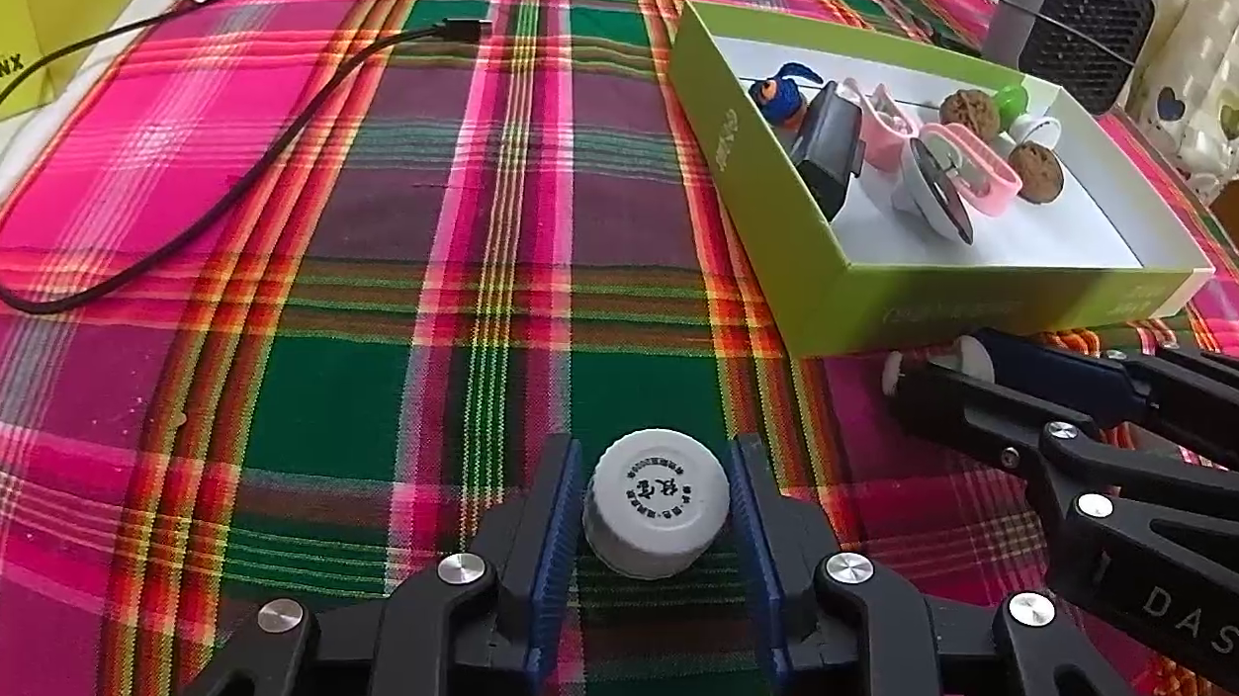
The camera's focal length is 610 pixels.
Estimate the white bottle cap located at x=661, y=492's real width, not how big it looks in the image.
Somewhere near 1.0 inches.
